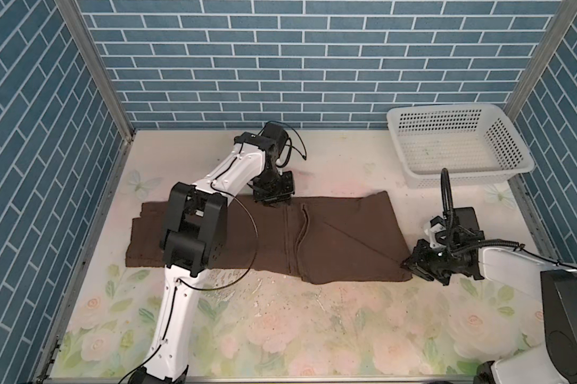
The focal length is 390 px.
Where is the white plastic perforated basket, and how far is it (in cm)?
(437, 145), 119.9 cm
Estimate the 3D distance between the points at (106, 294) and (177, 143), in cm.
48.8
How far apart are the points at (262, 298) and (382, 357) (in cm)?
28.7
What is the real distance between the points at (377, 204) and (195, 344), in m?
0.54
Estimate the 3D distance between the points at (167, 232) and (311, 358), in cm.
42.5
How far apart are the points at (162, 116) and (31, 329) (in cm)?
65.8
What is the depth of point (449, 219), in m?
0.80
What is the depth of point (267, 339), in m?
0.84
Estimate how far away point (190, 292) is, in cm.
63.3
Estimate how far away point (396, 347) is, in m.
0.83
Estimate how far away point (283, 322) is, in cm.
86.3
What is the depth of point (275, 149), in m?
0.82
